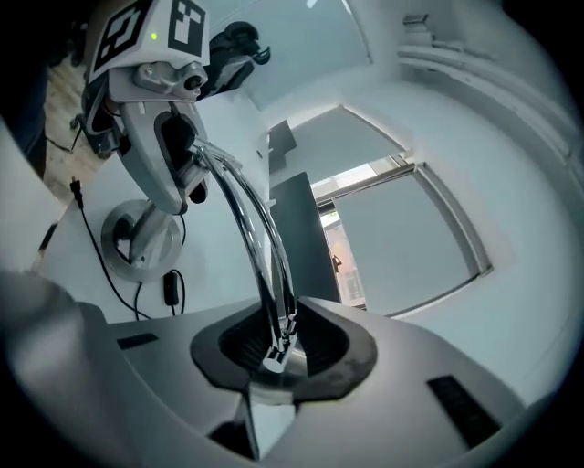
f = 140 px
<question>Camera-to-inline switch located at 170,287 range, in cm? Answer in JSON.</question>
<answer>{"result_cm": 19.8}</answer>
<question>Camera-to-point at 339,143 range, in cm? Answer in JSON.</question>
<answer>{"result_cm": 100.4}</answer>
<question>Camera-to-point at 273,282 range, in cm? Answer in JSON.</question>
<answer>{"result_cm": 51.3}</answer>
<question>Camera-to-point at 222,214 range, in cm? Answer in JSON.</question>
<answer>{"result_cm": 43.5}</answer>
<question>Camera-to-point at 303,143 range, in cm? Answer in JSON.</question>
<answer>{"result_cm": 121.1}</answer>
